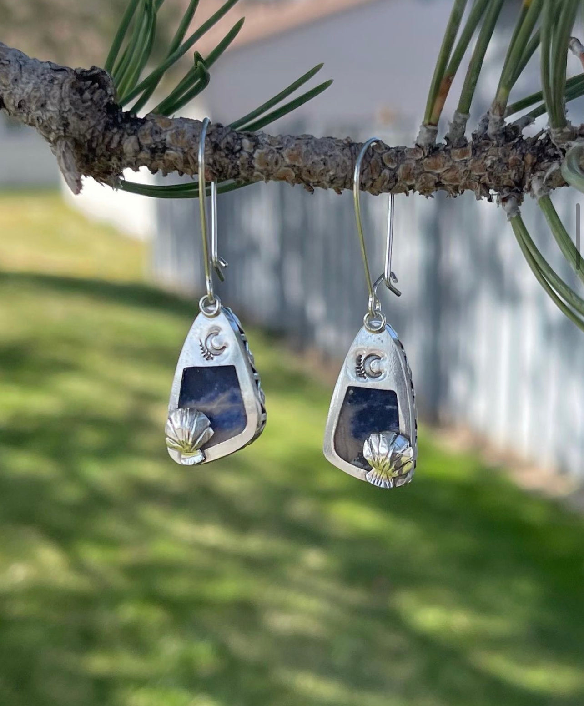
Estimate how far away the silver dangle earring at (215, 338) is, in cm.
24.1
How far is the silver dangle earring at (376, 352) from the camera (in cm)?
24.1
